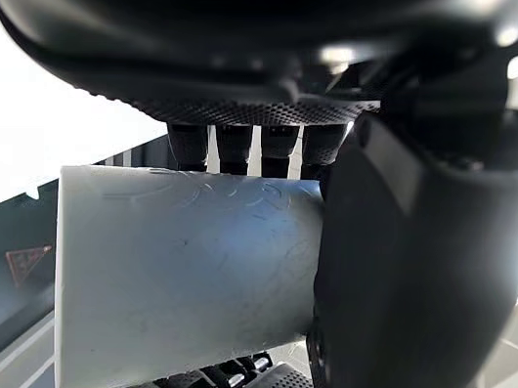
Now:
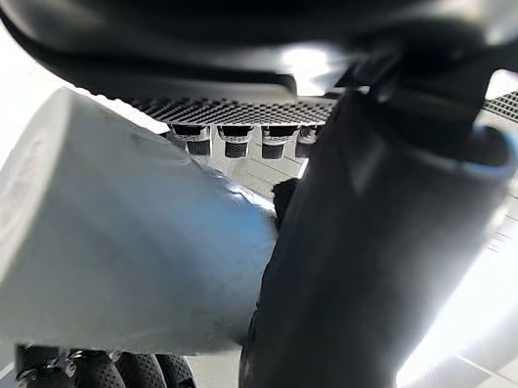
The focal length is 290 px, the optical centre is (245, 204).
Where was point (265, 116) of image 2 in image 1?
on the gripper
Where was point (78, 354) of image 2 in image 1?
hidden
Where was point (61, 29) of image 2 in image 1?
on the gripper
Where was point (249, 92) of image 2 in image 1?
on the gripper
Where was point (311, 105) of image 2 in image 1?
on the gripper
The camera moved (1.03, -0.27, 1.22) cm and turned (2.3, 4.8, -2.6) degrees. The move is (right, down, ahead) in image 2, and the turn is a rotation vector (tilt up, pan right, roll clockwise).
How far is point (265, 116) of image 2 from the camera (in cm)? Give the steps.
Same point in image 1: it moves with the camera, so can't triangulate
Depth ≈ 7.3 cm
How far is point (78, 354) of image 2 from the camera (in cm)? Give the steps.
Same point in image 1: hidden, so can't triangulate
Depth ≈ 14.8 cm
